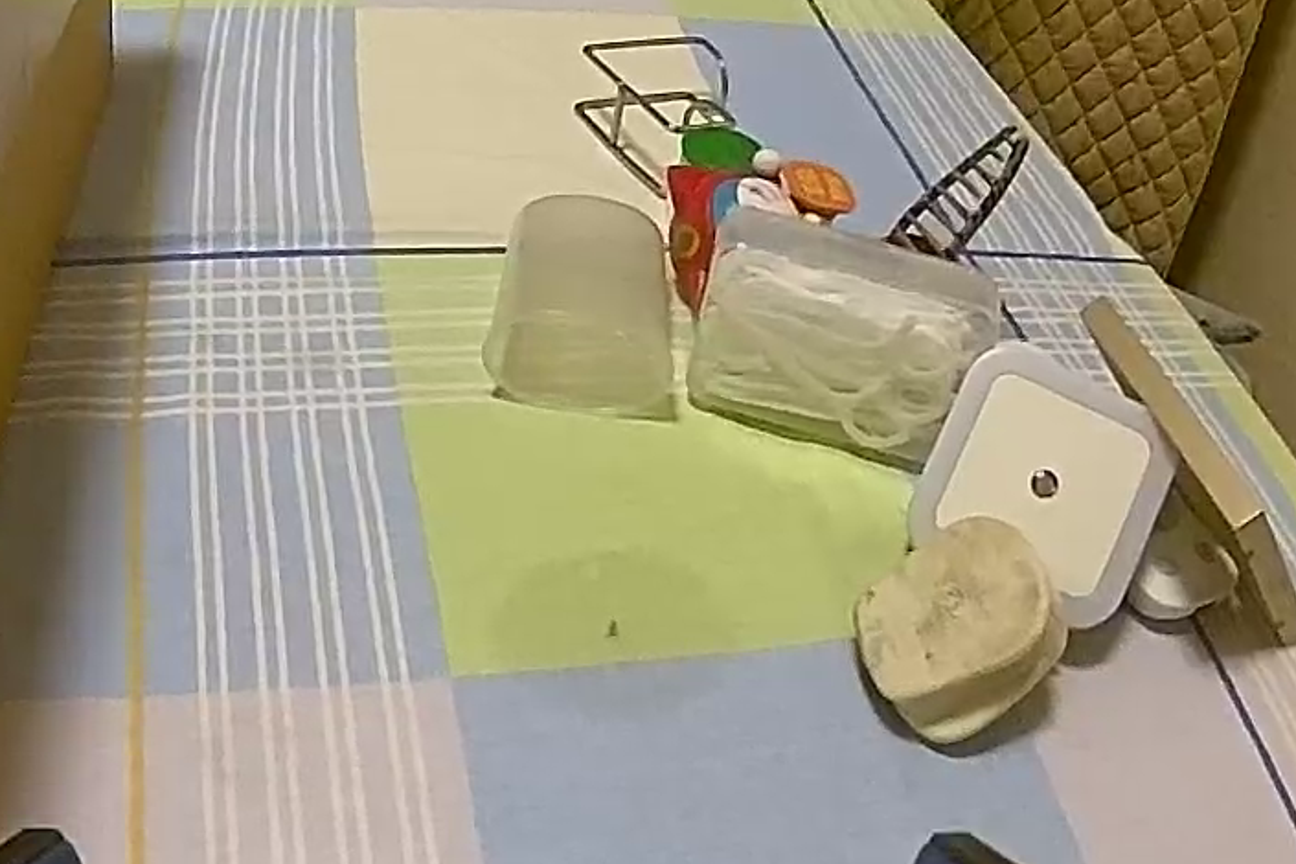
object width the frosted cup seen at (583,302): 2 inches
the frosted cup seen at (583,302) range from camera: 17 inches
